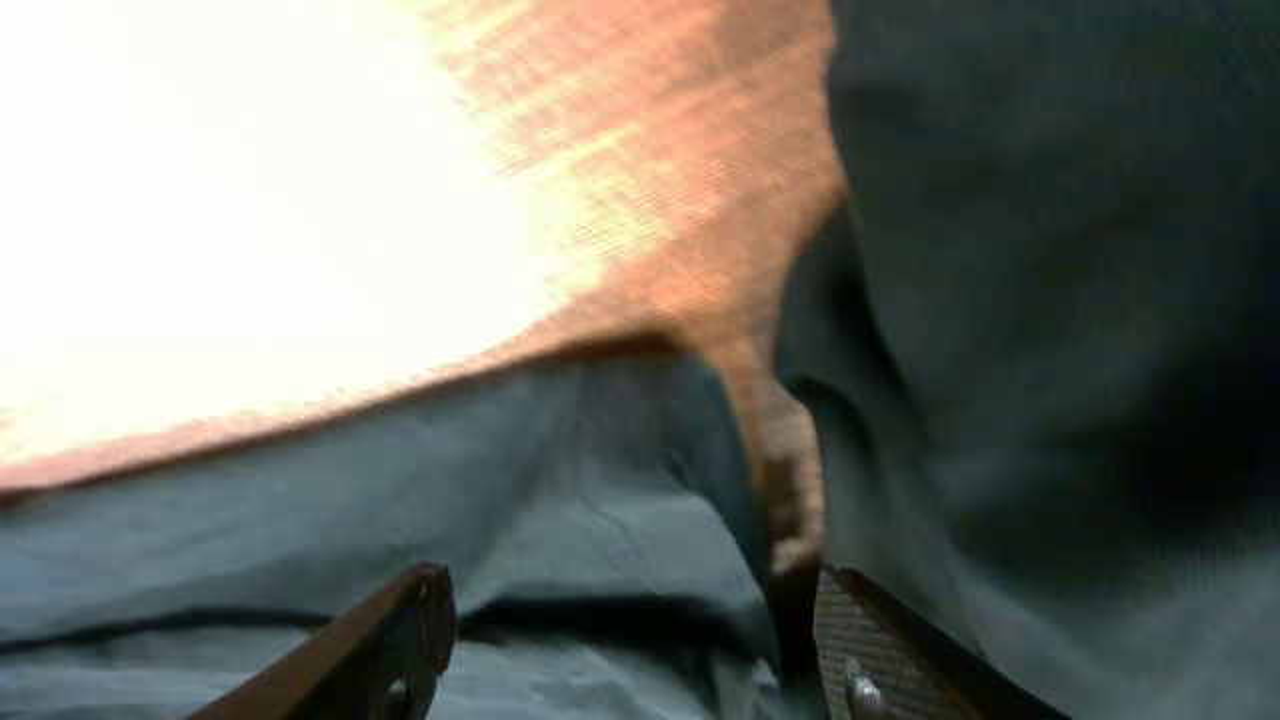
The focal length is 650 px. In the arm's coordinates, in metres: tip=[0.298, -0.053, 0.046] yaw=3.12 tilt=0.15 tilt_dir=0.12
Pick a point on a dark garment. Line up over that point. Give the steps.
Dark garment: pixel (1021, 241)
Where the gripper would land: (672, 402)
Error right in the image ≈ 0.049 m
Error up in the image ≈ 0.050 m
Image right, in the arm's axes = (cos(yaw), sin(yaw)) = (cos(3.12), sin(3.12)) = (-1.000, 0.022)
Image up, in the arm's axes = (-sin(yaw), cos(yaw)) = (-0.022, -1.000)
Move = error right × image right + error up × image up = 0.049 × (-1.000, 0.022) + 0.050 × (-0.022, -1.000) = (-0.050, -0.049) m
Target = tip + move = (0.298, -0.053) + (-0.050, -0.049) = (0.248, -0.102) m
Distance to move = √((-0.050)² + (-0.049)²) = 0.070 m
Already lined up (within 0.02 m)? 0.070 ≥ 0.02, so no
